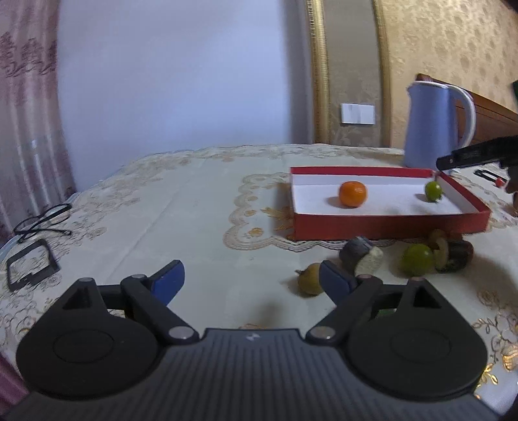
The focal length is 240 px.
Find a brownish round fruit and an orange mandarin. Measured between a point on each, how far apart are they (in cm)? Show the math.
Brownish round fruit: at (310, 283), depth ≈ 18.7 cm
Orange mandarin: at (353, 193), depth ≈ 32.6 cm
Gap in the image plane ≈ 12.6 cm
Depth gap = 32.6 - 18.7 = 13.9 cm
Straight-line distance = √(gap in the image plane² + depth gap²) = √(12.6² + 13.9²) = 18.8 cm
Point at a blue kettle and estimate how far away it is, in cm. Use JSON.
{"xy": [435, 125], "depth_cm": 42.9}
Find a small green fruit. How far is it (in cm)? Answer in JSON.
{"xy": [433, 191], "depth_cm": 32.8}
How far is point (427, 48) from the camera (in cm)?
86.2
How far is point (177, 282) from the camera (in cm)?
12.3
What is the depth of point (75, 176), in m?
1.014
